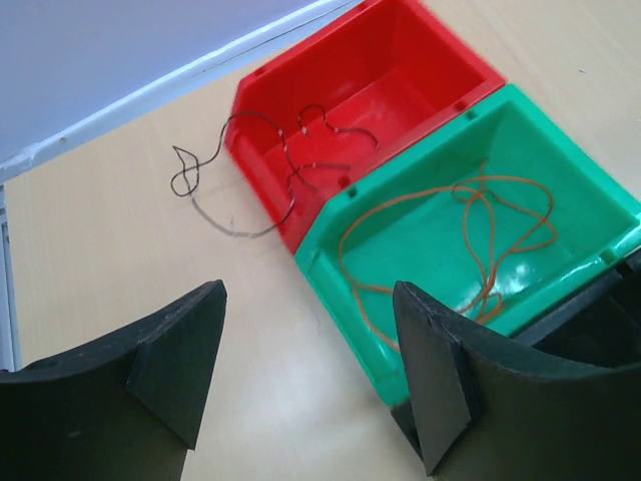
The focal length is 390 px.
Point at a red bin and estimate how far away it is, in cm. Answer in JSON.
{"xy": [388, 72], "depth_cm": 35.7}
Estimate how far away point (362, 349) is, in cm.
24.7
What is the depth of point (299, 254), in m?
0.276
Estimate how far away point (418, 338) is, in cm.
11.1
